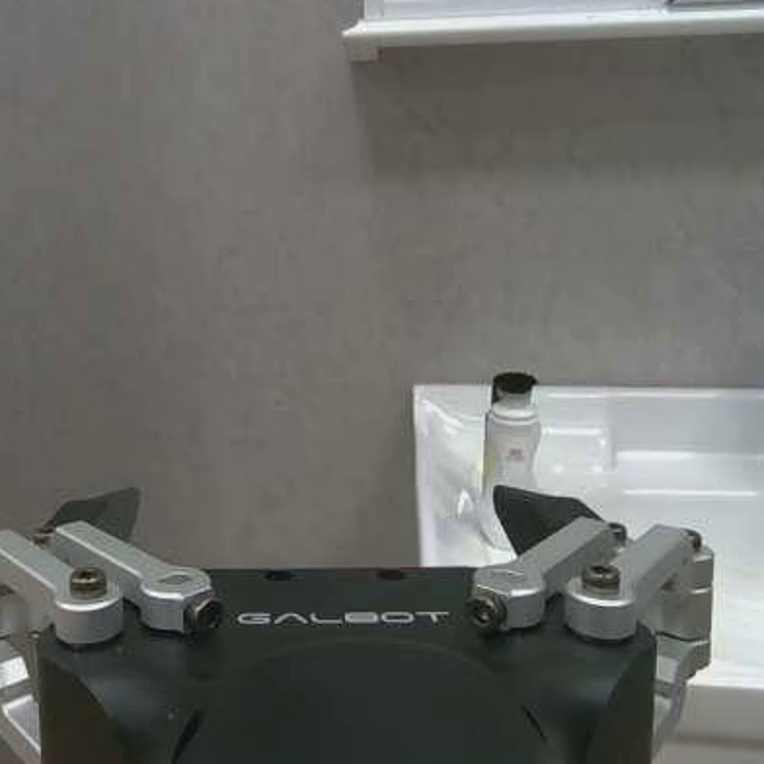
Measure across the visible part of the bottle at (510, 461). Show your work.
Real size ≈ 3.8 cm
Edge pixels: (484, 459), (533, 463)
Apparent size = √((533 - 484)² + (463 - 459)²) = 49 px
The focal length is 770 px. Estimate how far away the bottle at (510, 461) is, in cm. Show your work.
Depth = focal length × real size / apparent size = 770 × 3.8 / 49 = 59.7 cm
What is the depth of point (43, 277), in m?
0.913
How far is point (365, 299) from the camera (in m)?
0.874
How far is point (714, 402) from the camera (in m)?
0.820
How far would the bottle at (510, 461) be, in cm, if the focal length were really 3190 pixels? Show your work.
Depth = focal length × real size / apparent size = 3190 × 3.8 / 49 = 247.4 cm
